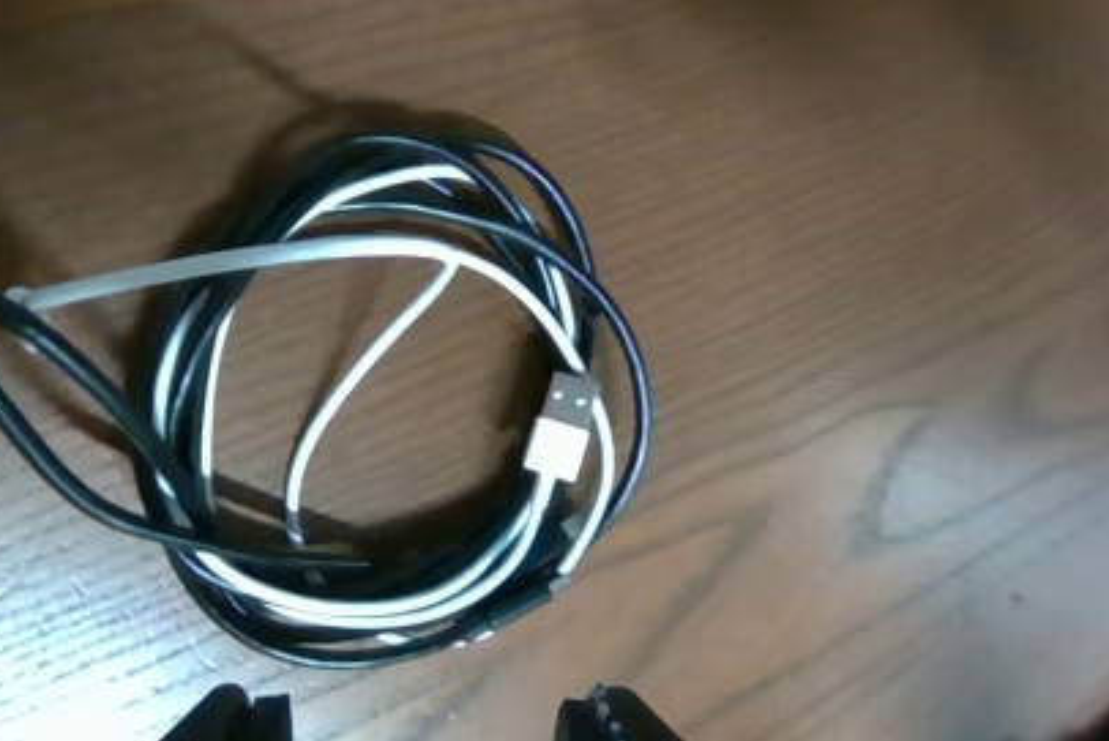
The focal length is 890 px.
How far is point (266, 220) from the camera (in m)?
0.191
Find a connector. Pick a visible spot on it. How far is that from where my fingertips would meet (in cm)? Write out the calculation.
Where the fingertips would meet: pixel (415, 739), depth ~ 9.5 cm
Connector: pixel (561, 427), depth ~ 22.3 cm
Ahead = object depth - fingertip depth = 22.3 - 9.5 = 12.8 cm
Right of the fingertips ~ 3.5 cm
Down from the fingertips ~ -3.3 cm
Total distance = sqrt(ahead**2 + right**2 + down**2) = sqrt(12.8**2 + 3.5**2 + (-3.3)**2) = 13.7 cm
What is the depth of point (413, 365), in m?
0.222
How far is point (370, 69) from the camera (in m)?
0.205
